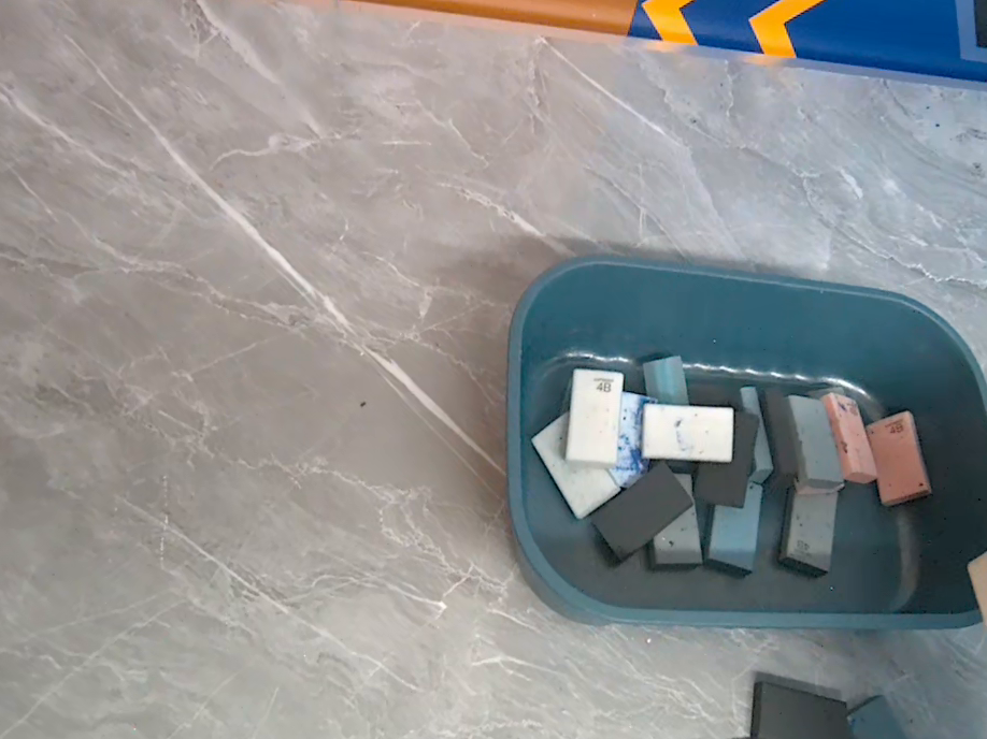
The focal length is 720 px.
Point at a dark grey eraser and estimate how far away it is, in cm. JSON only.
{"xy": [637, 513], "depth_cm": 34.9}
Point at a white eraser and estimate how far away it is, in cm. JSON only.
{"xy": [686, 433], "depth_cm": 35.3}
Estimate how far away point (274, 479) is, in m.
0.336
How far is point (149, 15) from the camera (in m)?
0.413
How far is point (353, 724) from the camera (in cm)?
30.7
